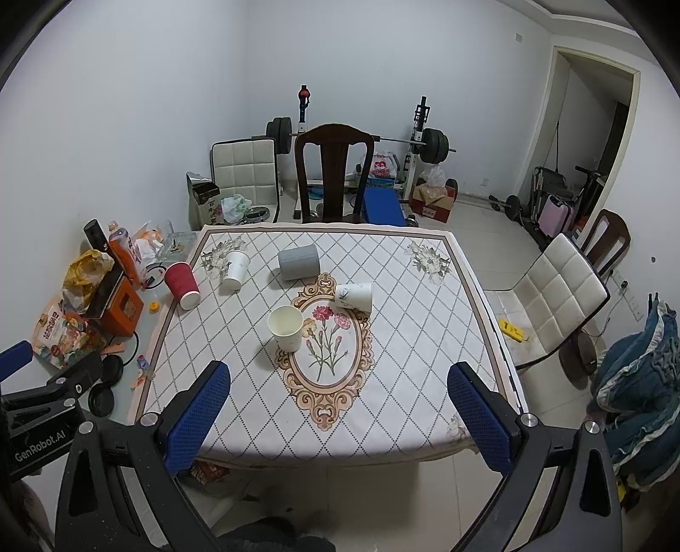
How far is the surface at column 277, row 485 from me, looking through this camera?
around 32.8 inches
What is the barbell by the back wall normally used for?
It is used for lifting weights as exercise.
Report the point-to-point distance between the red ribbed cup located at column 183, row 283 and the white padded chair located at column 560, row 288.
around 52.8 inches
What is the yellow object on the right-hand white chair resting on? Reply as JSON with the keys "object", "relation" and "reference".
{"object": "yellow object", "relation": "on", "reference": "seat of the right-hand white chair"}
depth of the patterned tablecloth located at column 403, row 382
around 19.8 inches
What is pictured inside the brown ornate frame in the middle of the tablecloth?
pink flowers with green stems
